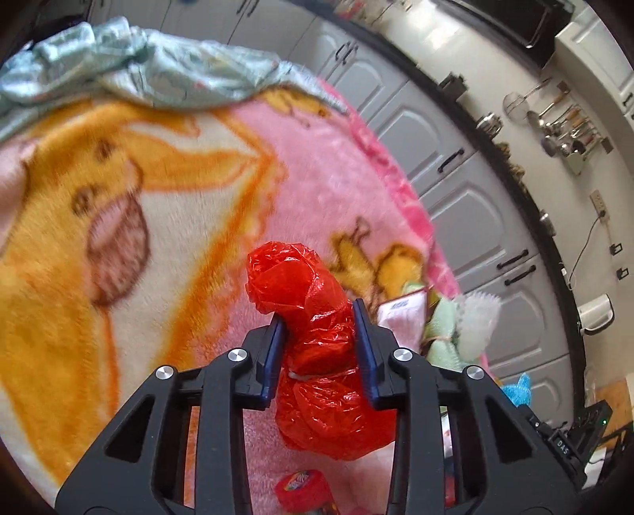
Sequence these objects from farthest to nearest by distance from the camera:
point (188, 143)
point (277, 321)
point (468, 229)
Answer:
point (468, 229) > point (188, 143) > point (277, 321)

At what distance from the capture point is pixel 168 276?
13.1 centimetres

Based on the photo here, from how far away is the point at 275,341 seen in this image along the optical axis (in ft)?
0.29

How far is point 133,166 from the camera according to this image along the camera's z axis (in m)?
0.14

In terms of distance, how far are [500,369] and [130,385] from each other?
104.1 cm

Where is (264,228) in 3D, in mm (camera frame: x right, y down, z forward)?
(-41, -18, 190)

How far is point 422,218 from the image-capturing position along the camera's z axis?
0.34 m

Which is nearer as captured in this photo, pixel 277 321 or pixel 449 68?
pixel 277 321

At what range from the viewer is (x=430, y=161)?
76.9cm

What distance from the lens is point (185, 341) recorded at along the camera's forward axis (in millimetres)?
120

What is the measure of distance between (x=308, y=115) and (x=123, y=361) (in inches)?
14.68

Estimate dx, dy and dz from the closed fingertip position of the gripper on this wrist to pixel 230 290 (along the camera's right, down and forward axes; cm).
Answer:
(-5.6, -1.0, 2.1)

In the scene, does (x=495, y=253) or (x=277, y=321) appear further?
(x=495, y=253)

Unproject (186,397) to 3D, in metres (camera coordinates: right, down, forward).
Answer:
(-0.044, 0.049, 0.062)

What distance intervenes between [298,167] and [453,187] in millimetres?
693

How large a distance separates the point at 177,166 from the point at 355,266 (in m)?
0.18

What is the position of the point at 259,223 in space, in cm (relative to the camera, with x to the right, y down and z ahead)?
(-4.6, -2.3, 19.0)

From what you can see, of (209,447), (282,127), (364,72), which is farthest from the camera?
(364,72)

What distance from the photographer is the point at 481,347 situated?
0.19 m

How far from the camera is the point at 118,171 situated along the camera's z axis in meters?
0.14

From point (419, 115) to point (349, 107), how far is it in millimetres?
483

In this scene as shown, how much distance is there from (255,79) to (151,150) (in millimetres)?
207

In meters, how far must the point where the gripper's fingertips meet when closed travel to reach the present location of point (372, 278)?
0.12

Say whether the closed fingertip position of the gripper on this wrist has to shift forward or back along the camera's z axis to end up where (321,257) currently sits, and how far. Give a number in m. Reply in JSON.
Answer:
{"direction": "forward", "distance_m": 0.078}

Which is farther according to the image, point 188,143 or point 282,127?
point 282,127

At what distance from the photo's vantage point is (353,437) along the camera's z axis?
0.283 feet

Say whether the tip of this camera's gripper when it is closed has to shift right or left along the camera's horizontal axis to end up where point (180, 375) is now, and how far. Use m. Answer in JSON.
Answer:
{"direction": "left", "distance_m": 0.048}
